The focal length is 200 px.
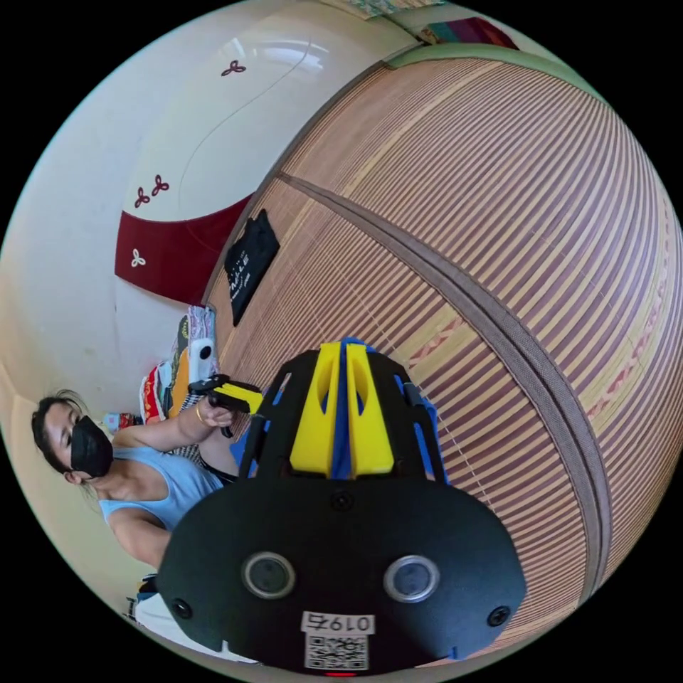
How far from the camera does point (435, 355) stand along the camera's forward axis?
0.914 ft

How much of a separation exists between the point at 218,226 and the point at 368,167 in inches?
42.84

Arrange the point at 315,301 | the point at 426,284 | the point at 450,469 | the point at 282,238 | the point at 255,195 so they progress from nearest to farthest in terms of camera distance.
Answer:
the point at 450,469 → the point at 426,284 → the point at 315,301 → the point at 282,238 → the point at 255,195

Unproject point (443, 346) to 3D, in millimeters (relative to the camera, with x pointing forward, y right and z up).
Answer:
(271, 146, 0)

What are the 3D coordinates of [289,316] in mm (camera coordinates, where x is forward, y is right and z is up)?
(594, -167, 92)

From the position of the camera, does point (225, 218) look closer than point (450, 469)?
No

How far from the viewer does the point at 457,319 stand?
0.856ft

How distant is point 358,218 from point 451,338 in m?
0.38

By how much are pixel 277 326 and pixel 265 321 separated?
4.00 inches

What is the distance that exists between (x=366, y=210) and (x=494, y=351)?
0.42 m

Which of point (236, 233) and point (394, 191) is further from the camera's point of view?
point (236, 233)

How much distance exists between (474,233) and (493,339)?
0.563 ft

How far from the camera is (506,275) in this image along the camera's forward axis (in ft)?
0.70

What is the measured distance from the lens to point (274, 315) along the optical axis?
65.9 centimetres

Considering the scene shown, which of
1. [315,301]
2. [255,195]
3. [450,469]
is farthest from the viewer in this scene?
[255,195]

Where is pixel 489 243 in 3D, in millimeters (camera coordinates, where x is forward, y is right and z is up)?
(229, 218, 154)

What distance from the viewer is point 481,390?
0.737 feet

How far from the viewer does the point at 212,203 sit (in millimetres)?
869

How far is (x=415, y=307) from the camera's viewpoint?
0.31 m

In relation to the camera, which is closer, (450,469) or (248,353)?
(450,469)

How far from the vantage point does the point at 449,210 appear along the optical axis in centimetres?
27.6

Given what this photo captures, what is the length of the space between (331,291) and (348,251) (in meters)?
0.11

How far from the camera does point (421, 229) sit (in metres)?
0.32
